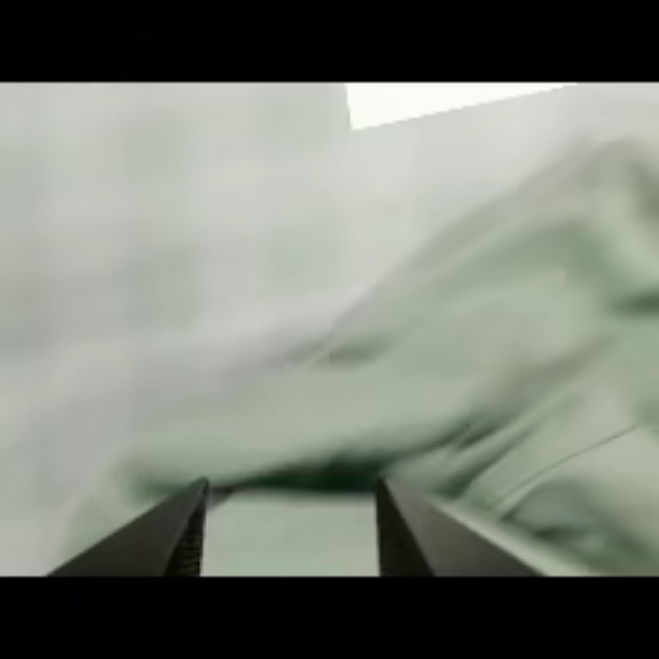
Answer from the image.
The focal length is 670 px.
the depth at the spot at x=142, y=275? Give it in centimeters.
37.1
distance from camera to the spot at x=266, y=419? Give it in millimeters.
347
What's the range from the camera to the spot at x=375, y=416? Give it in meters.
0.345
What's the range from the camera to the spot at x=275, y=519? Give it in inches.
12.9
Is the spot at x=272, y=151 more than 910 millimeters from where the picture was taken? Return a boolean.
False
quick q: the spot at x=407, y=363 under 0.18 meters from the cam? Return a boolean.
False
